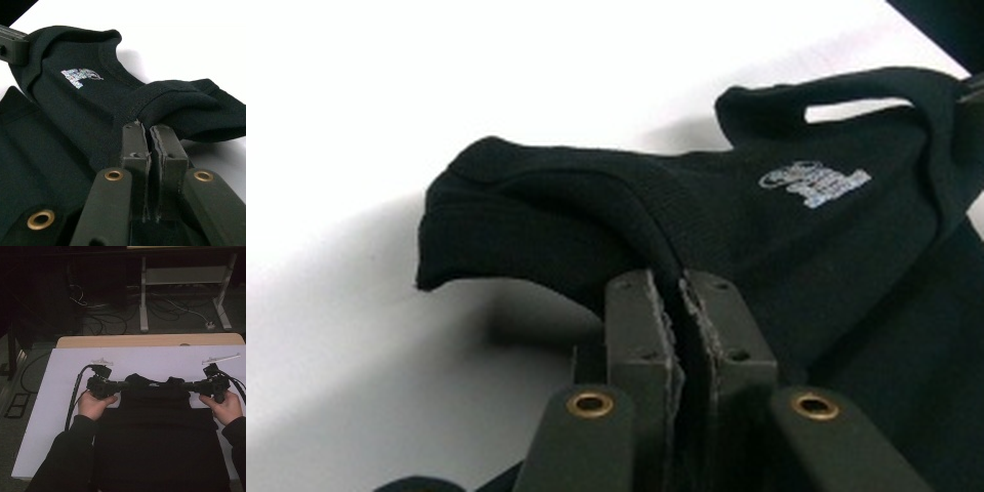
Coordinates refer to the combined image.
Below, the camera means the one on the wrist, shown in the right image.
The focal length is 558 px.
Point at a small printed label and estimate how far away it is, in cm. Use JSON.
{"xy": [813, 180], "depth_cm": 19.0}
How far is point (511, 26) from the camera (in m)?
0.270
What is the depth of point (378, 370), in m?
0.162
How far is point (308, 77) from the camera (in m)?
0.209
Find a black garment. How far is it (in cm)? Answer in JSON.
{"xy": [895, 321], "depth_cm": 24.6}
